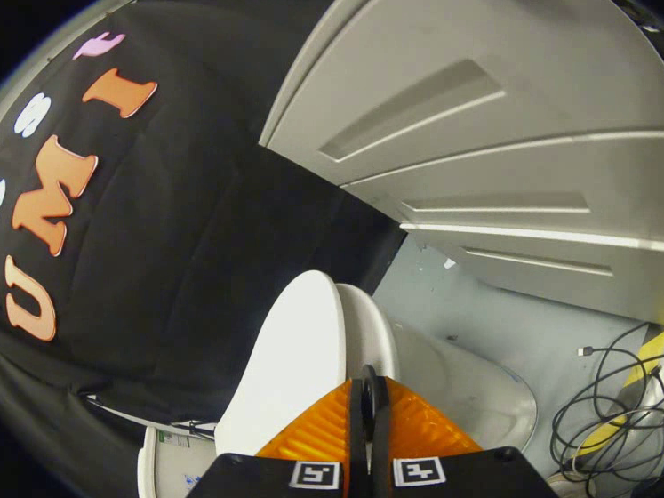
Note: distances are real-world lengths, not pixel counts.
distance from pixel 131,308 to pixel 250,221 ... 26.0 inches
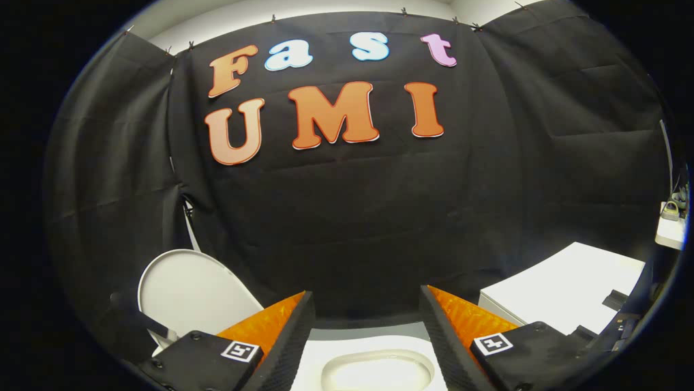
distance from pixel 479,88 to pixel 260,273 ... 70.4 inches
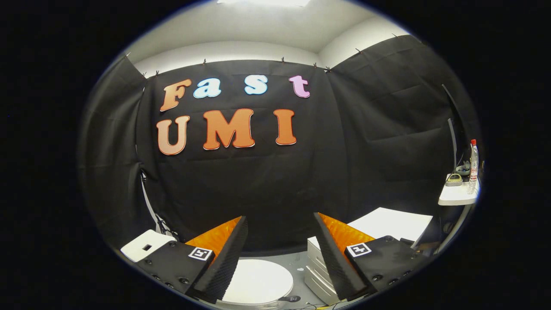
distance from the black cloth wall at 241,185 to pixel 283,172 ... 13.9 inches
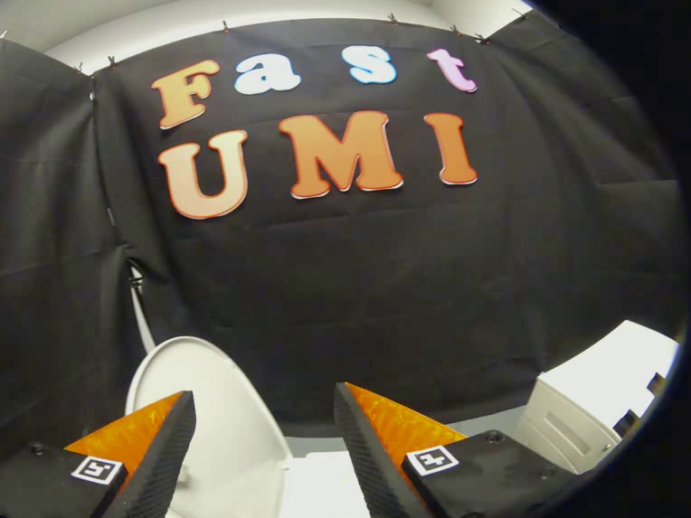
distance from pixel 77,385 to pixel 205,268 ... 29.2 inches
